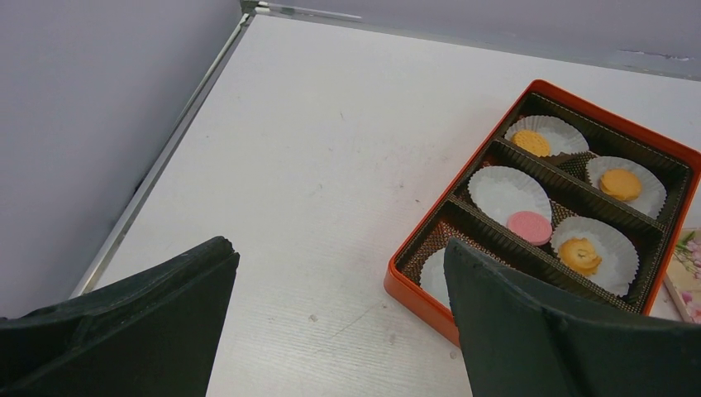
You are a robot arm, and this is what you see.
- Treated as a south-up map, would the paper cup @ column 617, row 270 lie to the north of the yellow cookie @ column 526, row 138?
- yes
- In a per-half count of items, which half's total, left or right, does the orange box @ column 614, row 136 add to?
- right
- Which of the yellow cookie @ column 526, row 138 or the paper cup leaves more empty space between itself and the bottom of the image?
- the yellow cookie
